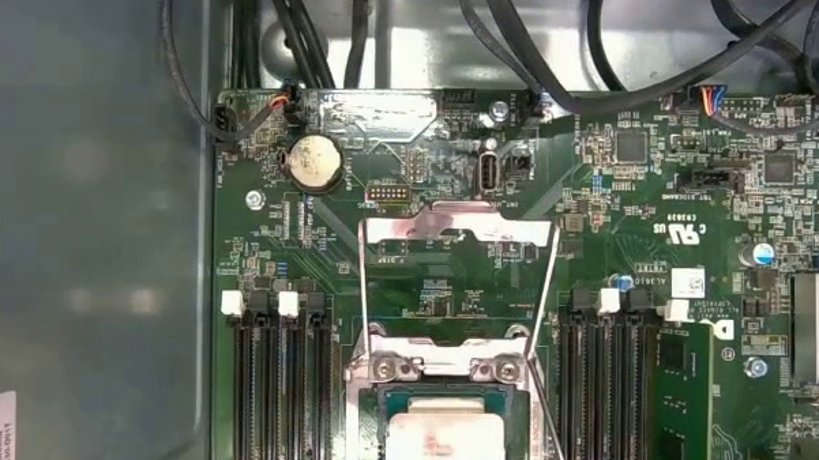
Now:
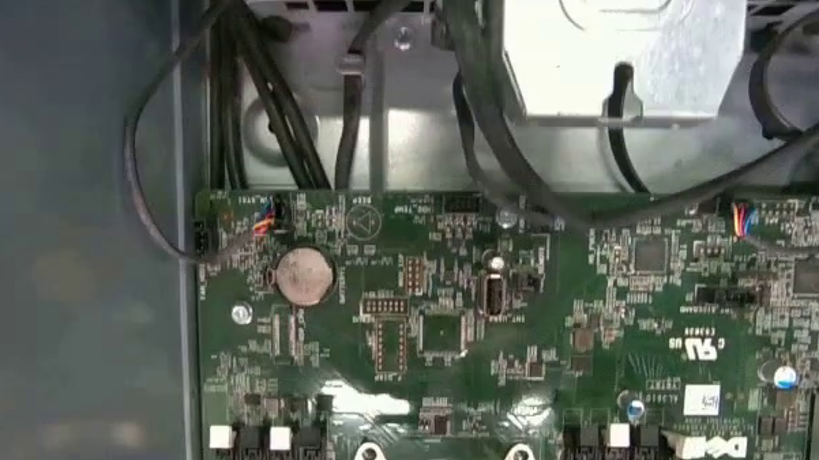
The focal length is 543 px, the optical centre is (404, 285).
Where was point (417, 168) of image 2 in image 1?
[417, 78]
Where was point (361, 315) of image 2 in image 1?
[366, 201]
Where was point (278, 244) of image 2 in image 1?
[291, 136]
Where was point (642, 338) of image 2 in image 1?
[628, 223]
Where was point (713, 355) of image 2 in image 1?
[695, 240]
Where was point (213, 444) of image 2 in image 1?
[224, 310]
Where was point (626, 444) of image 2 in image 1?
[616, 309]
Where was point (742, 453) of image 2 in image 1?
[729, 336]
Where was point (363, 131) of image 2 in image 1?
[369, 48]
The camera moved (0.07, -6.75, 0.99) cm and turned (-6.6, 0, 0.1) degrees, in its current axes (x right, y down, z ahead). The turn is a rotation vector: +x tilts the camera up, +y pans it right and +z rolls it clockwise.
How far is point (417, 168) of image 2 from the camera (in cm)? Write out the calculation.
In image 1: (417, 78)
Lens distortion: small
With the camera's turn undone = (417, 78) rotated by (6.6, 0, -0.1) degrees = (417, 3)
Shift in y = 3 - 168 = -165 px
Pixels from centre = 3 - 285 = -282 px
Depth = (focal length * move down - pixels from centre * move ahead) / shift = (543 * (-6.75) - (-282) * 0.99) / (-165) = (-3665.25 - (-279.18)) / (-165) = -3386.07 / (-165) = 20.5 cm
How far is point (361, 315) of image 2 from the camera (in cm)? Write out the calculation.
In image 1: (366, 201)
Lens distortion: small
With the camera's turn undone = (366, 201) rotated by (6.6, 0, -0.1) degrees = (365, 136)
Shift in y = 136 - 315 = -179 px
Pixels from centre = 136 - 285 = -149 px
Depth = (focal length * move down - pixels from centre * move ahead) / shift = (543 * (-6.75) - (-149) * 0.99) / (-179) = (-3665.25 - (-147.51)) / (-179) = -3517.74 / (-179) = 19.7 cm
